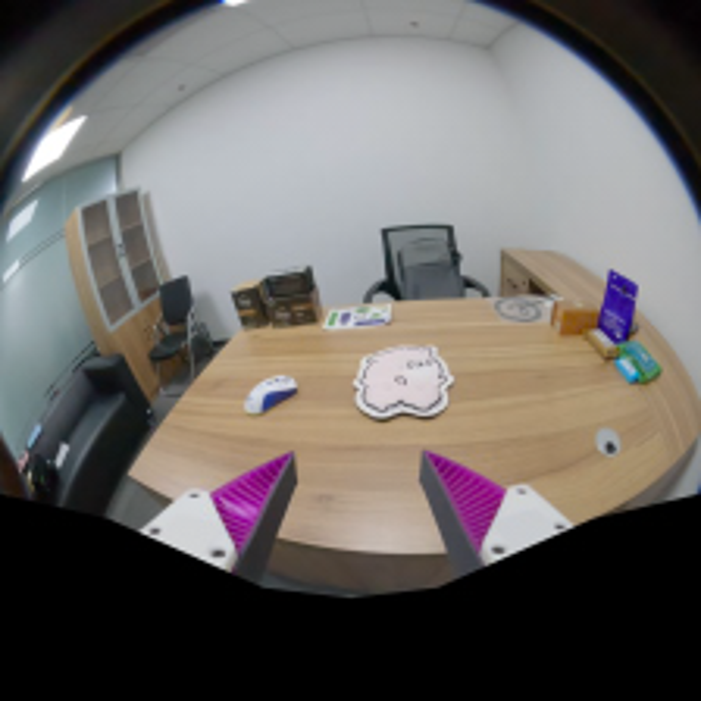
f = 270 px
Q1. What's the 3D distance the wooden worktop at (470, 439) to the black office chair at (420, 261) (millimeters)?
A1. 1153 millimeters.

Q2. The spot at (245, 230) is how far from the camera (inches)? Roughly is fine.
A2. 75 inches.

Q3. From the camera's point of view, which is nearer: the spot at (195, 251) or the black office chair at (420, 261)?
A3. The black office chair at (420, 261).

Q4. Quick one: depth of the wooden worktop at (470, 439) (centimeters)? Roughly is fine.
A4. 39 centimeters.

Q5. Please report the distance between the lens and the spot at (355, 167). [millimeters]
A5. 1567 millimeters.

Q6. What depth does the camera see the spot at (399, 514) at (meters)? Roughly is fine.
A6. 0.31 meters.

